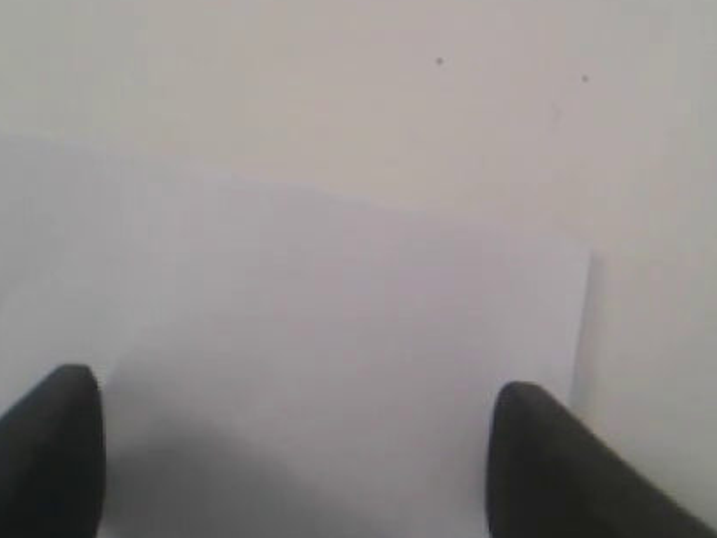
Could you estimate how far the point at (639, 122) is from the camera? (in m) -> 0.136 metres.
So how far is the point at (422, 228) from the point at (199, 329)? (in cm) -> 3.7 centimetres.
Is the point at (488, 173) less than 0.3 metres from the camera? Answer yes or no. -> Yes.
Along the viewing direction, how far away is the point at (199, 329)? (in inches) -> 5.0 inches.
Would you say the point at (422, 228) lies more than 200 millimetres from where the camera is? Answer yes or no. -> No.
